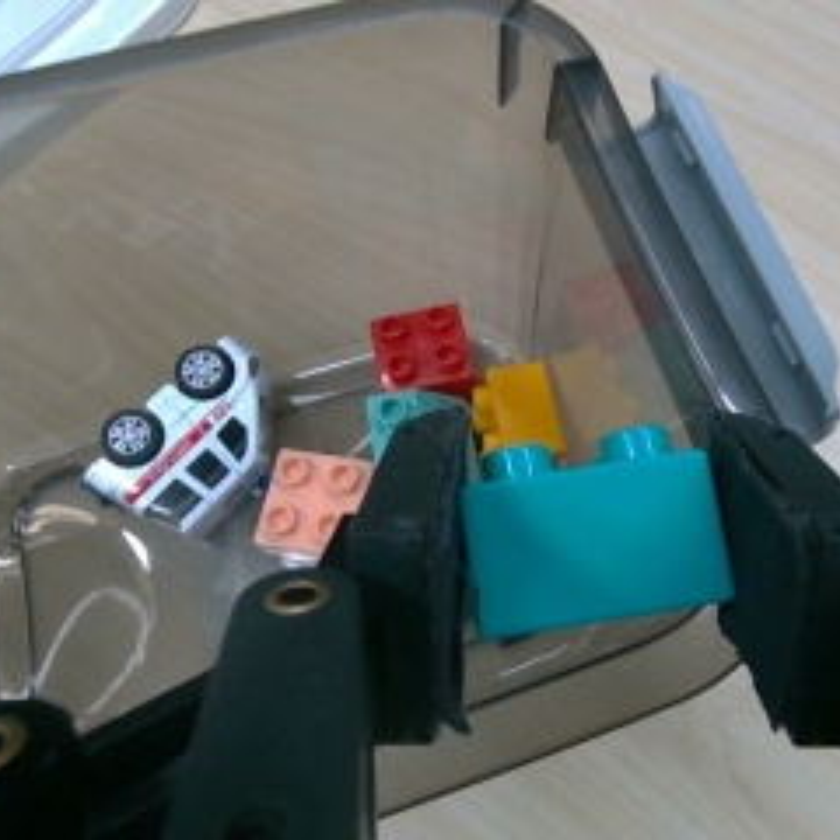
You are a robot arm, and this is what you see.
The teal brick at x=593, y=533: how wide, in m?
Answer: ~0.018 metres
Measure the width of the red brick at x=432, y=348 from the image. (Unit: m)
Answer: ~0.033 metres
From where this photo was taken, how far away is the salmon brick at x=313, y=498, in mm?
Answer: ~236 millimetres
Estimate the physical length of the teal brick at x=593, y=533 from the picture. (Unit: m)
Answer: ~0.030 metres
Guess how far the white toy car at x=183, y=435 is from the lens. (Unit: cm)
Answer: ~22.5 centimetres
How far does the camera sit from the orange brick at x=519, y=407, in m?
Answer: ~0.237 metres
